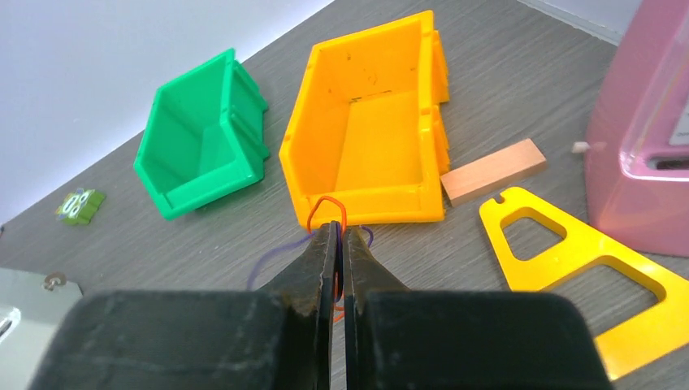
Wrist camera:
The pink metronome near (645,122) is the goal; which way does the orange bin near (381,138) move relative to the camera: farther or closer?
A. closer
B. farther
A.
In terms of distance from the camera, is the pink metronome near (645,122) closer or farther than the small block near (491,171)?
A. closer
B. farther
A.
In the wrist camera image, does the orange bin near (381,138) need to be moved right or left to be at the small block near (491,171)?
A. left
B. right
B.
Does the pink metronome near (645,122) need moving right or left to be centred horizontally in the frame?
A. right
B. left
B.
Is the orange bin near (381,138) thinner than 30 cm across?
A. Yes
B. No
A.
